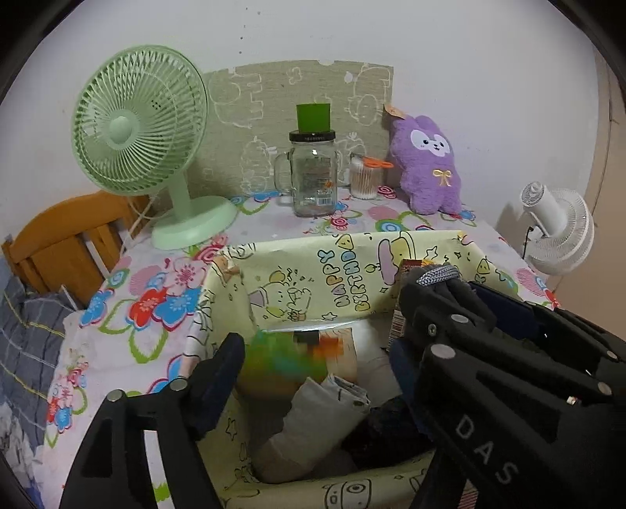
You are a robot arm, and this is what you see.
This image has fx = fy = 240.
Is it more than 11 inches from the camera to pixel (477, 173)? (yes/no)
yes
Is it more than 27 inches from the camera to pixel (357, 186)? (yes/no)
no
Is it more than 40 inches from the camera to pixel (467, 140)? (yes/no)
no
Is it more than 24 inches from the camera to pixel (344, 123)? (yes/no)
no
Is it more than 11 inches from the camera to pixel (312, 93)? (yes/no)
yes
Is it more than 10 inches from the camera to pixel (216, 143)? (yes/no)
yes
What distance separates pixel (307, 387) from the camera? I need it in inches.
about 4.3 inches
